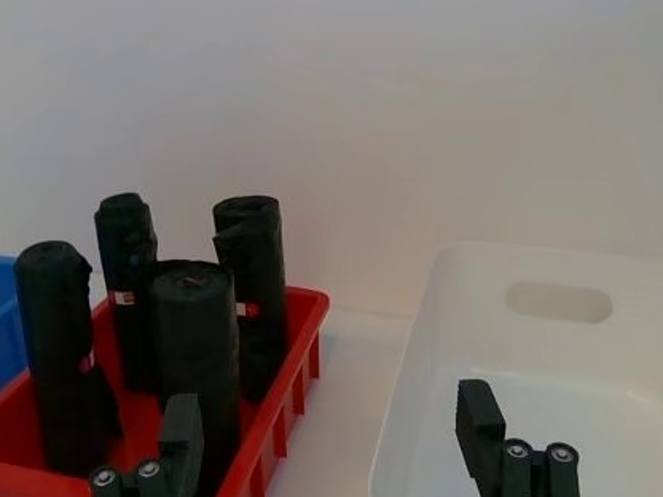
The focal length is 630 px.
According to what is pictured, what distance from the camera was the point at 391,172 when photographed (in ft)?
1.833

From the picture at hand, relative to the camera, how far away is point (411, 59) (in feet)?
1.676

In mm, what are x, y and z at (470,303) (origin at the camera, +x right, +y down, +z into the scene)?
(112, 44, 513)

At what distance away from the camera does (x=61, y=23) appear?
0.577 meters

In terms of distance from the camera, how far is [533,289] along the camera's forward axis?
0.501 metres

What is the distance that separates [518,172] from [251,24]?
0.262 meters

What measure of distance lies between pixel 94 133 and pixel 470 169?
0.369 m

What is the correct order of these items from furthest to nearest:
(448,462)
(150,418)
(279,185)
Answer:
(279,185)
(150,418)
(448,462)

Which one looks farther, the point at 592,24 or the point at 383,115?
the point at 383,115

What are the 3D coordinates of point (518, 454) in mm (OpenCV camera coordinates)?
(41, 45, 142)

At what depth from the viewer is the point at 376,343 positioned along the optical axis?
579 millimetres

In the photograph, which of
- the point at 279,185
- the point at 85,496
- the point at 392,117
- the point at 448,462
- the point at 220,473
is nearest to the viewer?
the point at 85,496

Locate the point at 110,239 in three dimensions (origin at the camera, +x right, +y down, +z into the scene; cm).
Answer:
(-15.9, -0.6, 44.7)

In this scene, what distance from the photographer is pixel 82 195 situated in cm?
65.5

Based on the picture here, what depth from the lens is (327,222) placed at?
597mm

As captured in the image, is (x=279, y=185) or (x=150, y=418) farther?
(x=279, y=185)

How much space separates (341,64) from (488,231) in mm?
195

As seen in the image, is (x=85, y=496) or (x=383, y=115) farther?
(x=383, y=115)

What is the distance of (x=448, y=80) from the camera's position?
20.11 inches

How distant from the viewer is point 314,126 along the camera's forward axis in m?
0.559

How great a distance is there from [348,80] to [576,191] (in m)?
0.212

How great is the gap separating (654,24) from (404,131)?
0.204m

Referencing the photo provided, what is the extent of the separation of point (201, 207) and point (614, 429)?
1.342 ft
